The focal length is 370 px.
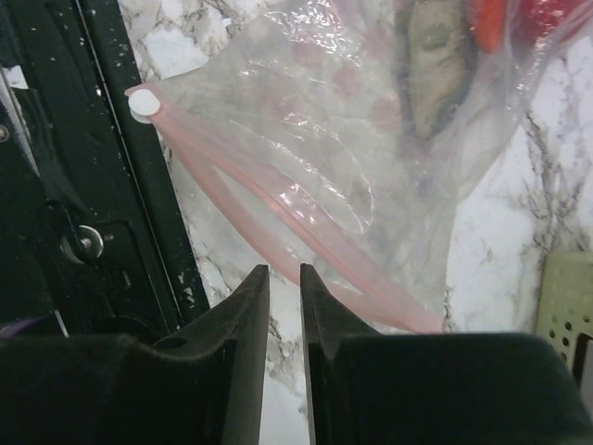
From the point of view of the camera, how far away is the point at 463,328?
34.5 centimetres

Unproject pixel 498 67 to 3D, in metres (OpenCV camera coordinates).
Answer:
(0.164, -0.129, 0.296)

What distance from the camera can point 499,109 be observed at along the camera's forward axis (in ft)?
1.034

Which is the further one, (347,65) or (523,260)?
(523,260)

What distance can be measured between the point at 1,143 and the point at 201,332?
0.276 m

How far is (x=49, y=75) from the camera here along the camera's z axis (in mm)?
262

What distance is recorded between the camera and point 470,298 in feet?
1.119

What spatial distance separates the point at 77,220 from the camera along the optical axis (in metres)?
0.277

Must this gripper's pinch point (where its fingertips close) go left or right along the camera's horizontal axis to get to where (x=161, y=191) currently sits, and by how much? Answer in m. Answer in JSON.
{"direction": "left", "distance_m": 0.102}

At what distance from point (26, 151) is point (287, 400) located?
29.3 cm

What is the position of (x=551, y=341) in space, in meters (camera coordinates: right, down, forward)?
(0.234, 0.108, 0.333)

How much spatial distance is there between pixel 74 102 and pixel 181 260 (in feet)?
0.468

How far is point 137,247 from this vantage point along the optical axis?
11.34 inches

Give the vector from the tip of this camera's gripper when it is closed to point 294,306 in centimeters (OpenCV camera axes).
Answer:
(0.2, 5.1, 16.7)

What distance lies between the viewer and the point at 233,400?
0.238 feet

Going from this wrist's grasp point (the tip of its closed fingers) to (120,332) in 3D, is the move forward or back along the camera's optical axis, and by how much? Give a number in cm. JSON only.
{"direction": "forward", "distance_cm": 10.7}

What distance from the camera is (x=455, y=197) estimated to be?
32.3cm

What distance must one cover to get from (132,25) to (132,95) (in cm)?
11.1

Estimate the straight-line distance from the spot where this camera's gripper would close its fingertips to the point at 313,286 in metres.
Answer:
0.036

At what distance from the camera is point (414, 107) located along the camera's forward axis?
294 millimetres

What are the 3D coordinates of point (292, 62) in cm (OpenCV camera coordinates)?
(-0.5, -12.8, 28.7)

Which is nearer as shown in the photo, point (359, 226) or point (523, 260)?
point (359, 226)

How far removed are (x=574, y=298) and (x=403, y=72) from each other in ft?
0.791

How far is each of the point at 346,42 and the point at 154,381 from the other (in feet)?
0.980

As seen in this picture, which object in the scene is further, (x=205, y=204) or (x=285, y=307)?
(x=285, y=307)
